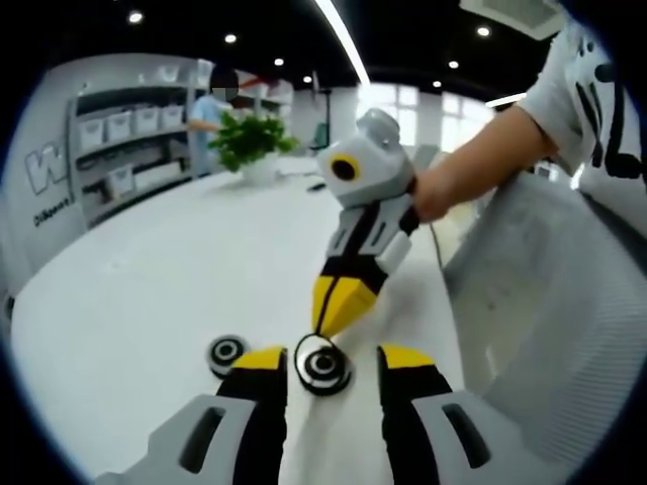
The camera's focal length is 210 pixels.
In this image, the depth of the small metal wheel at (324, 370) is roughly 15 cm.
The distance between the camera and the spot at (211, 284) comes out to 26 cm.
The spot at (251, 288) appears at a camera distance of 26 cm.
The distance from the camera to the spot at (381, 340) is 19 cm.
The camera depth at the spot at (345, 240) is 19 cm.
